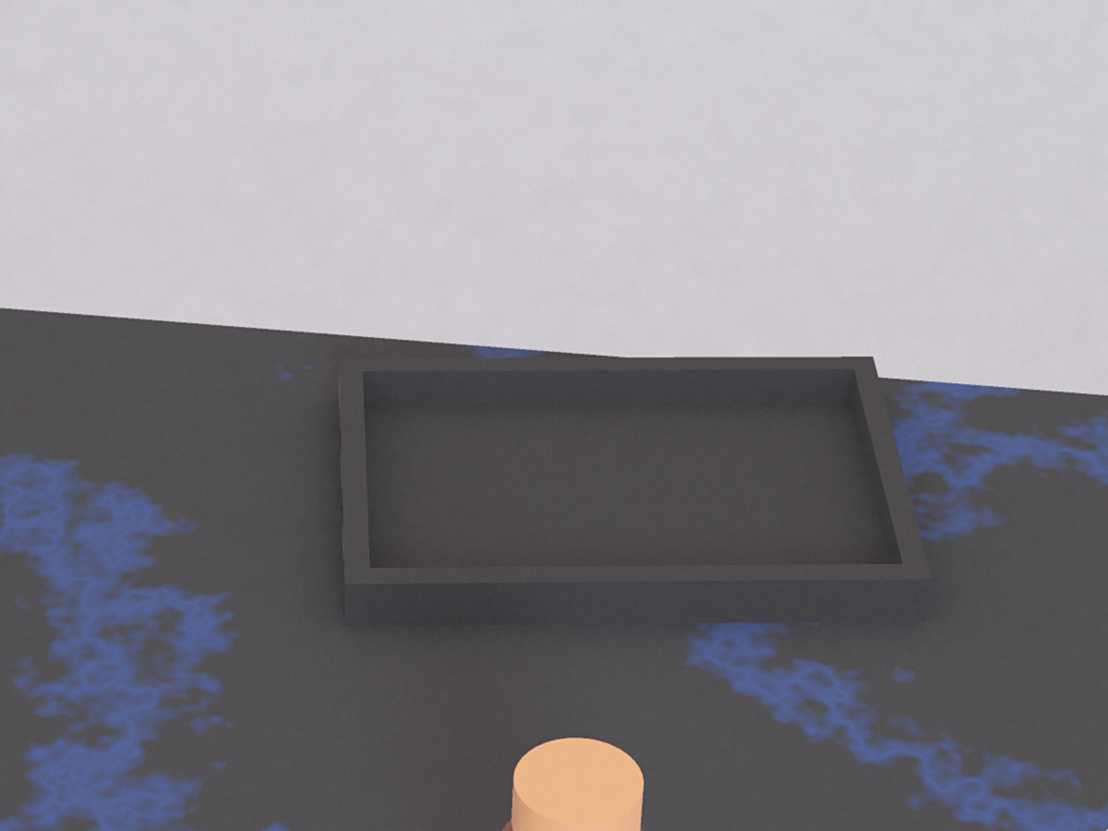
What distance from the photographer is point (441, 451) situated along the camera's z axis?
1036 mm

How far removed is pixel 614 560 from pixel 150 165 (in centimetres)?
205.7

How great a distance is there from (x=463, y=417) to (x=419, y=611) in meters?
0.104

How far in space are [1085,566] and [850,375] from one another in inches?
4.14

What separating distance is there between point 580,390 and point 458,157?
1989 mm

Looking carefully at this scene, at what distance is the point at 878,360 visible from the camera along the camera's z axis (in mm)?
2784

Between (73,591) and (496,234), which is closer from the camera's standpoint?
(73,591)

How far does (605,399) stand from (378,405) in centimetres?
7.3

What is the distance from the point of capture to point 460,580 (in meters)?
0.961

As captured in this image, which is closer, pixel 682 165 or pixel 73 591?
pixel 73 591

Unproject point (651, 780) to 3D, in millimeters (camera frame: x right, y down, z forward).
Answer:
(27, 102, 916)

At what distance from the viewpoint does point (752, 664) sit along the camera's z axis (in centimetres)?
96.0

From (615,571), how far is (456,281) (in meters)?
1.900

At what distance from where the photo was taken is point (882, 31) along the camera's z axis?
3267 mm

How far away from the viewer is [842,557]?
1.000 metres

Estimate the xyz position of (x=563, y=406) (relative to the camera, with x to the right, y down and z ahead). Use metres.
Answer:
(0.003, -0.003, 1.059)

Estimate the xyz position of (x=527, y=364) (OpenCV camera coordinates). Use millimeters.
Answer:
(-8, -16, 1055)

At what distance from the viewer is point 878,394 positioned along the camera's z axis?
1.049 m

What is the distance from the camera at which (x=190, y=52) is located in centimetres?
317.3

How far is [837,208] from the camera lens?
2986mm

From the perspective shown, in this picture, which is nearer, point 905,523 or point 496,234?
point 905,523
